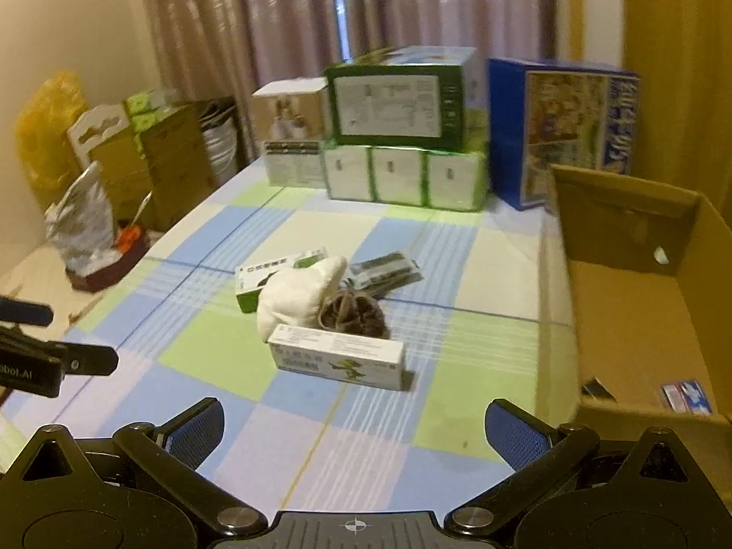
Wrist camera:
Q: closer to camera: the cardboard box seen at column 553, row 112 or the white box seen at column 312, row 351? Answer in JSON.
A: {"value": "white box"}
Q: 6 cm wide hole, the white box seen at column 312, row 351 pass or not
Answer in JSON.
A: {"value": true}
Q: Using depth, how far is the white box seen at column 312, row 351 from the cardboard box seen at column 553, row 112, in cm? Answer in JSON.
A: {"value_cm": 47.4}
